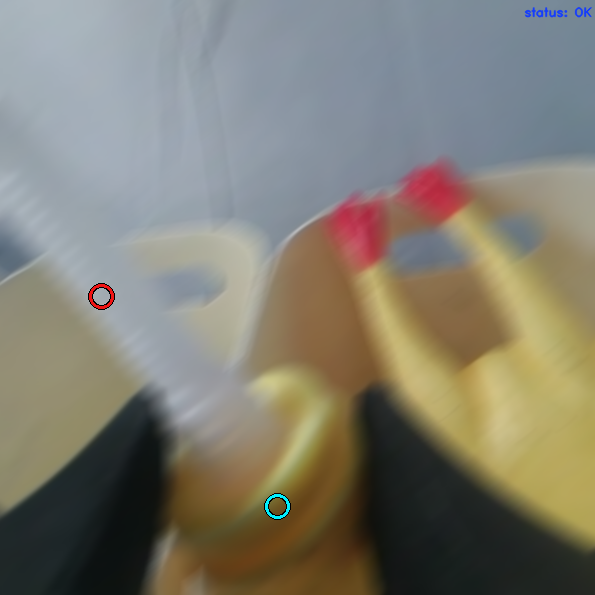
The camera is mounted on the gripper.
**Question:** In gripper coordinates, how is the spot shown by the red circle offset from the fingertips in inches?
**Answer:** Left by 1.0 inches; up by 1.3 inches; back by 0.4 inches

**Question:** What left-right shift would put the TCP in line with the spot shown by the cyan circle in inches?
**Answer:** Right by 0.1 inches

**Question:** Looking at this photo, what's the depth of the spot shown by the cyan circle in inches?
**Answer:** 3.7 inches

